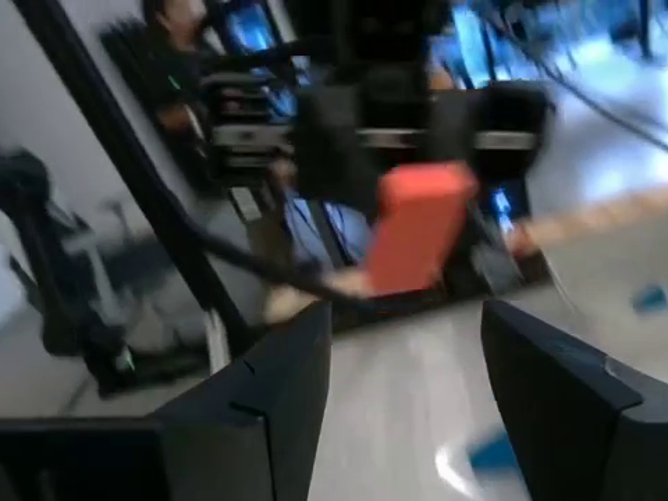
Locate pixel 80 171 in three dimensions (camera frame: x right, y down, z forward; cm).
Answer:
(-178.2, -55.6, 335.1)

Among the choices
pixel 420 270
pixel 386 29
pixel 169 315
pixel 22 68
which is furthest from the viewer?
pixel 22 68

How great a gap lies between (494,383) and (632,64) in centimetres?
468.0

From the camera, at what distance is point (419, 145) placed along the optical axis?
0.236 meters

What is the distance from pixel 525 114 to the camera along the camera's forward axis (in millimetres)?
248

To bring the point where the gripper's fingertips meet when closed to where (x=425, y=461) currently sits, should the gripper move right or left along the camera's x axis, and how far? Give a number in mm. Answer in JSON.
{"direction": "right", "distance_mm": 76}

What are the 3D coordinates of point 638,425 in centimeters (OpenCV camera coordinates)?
(3.8, 2.2, 5.3)

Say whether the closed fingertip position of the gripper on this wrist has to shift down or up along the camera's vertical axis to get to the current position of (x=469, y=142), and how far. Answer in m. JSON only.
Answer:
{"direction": "up", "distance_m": 0.074}

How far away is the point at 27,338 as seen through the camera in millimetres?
3297

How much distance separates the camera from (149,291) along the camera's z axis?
239.2 centimetres

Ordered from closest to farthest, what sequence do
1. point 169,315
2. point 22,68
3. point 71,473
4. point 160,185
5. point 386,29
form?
1. point 71,473
2. point 386,29
3. point 160,185
4. point 169,315
5. point 22,68

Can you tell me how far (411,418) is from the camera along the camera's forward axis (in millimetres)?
524

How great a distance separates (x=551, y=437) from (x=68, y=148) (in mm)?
3969

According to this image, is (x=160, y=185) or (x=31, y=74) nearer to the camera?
(x=160, y=185)

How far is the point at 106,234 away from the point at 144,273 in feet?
1.170

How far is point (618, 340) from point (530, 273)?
7.44 inches

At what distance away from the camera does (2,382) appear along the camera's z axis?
9.470 ft

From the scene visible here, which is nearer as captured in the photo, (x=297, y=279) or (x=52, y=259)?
(x=297, y=279)

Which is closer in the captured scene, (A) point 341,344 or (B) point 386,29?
(B) point 386,29

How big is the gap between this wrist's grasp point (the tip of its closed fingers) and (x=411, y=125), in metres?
0.157

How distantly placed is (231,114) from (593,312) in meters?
0.418

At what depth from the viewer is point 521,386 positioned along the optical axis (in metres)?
0.083

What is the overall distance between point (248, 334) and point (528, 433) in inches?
26.66

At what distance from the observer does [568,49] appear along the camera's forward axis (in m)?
3.870

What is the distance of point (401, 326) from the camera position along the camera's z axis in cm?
67.3

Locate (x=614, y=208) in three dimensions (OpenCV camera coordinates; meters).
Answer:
(0.467, -0.071, 0.714)

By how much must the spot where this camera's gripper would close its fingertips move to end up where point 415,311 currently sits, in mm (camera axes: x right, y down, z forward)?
(104, 73, 571)
